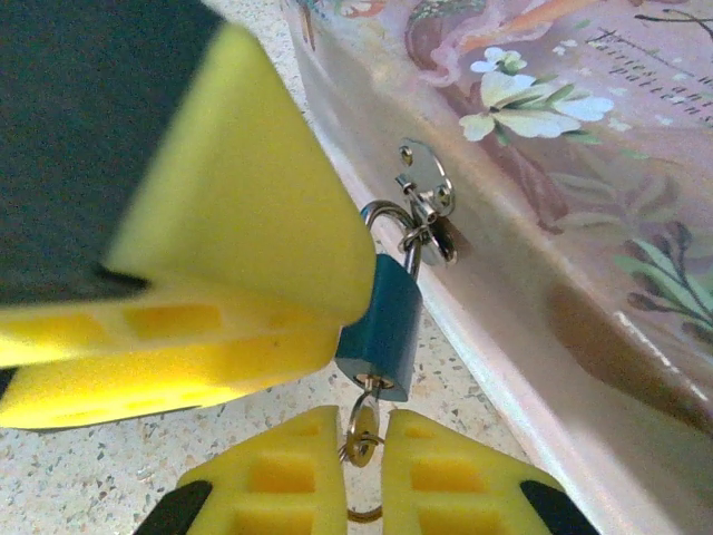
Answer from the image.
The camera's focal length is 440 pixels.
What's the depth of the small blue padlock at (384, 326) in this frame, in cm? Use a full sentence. The small blue padlock at (384, 326) has a depth from the camera of 8.7 cm.
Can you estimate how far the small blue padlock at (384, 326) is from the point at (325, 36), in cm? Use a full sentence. The vector from the point at (325, 36) to the small blue padlock at (384, 326) has a length of 9.0 cm.
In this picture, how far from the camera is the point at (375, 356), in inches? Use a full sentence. The point at (375, 356) is at a depth of 3.3 in.
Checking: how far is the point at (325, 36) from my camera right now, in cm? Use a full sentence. The camera is separated from the point at (325, 36) by 12.6 cm.
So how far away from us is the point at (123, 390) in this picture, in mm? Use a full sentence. The range from the camera to the point at (123, 390) is 74 mm.
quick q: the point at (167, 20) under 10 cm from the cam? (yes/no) Yes.
